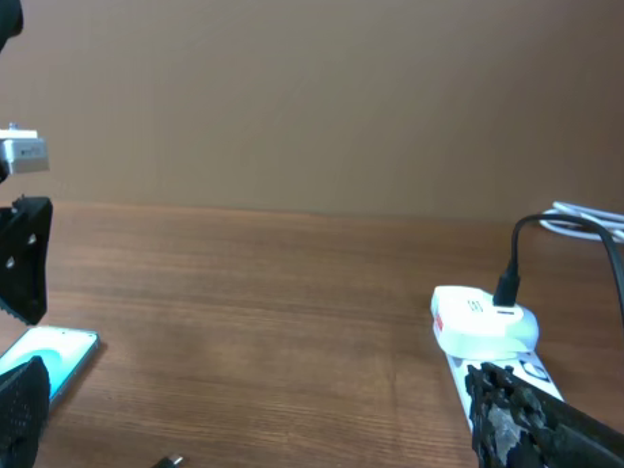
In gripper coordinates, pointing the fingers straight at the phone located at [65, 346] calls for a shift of 16.5 cm left and 17.3 cm down.
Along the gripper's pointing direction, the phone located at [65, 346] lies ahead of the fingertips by 21.7 cm.
